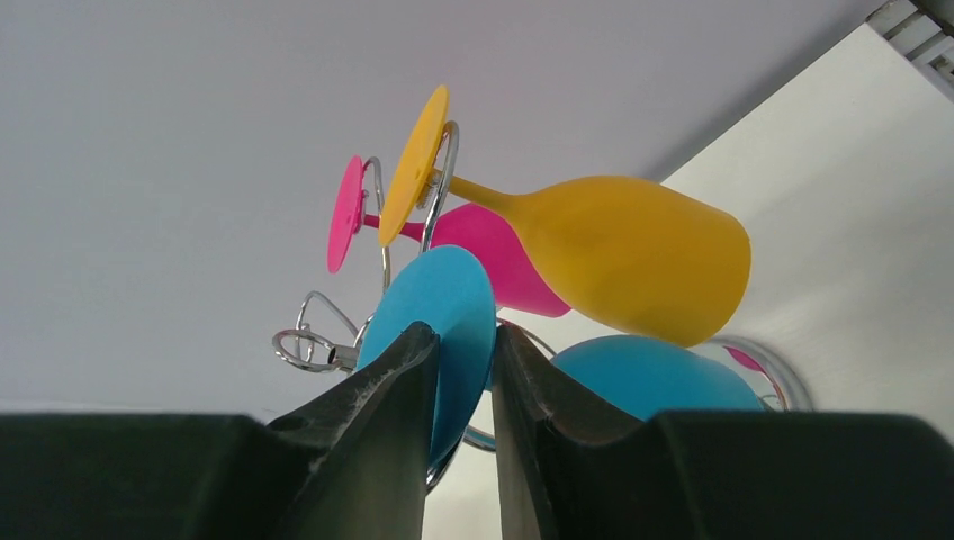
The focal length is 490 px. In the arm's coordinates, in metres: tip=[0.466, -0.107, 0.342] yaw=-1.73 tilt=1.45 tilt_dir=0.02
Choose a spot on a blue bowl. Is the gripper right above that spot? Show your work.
Blue bowl: pixel (658, 377)
Going straight down, the gripper lands at: (660, 375)
Offset right in the image ≈ -0.002 m
Offset up in the image ≈ 0.000 m
Image right, in the arm's axes = (cos(yaw), sin(yaw)) = (cos(-1.73), sin(-1.73)) = (-0.159, -0.987)
Image up, in the arm's axes = (-sin(yaw), cos(yaw)) = (0.987, -0.159)
Move = offset right * image right + offset up * image up = -0.002 * (-0.159, -0.987) + 0.000 * (0.987, -0.159) = (0.000, 0.002) m
Goal = tip + move = (0.466, -0.107) + (0.000, 0.002) = (0.466, -0.105) m
Length of the move = sqrt(0.000^2 + 0.002^2) = 0.002 m
Lined up (within 0.02 m)? 0.002 < 0.02, so yes
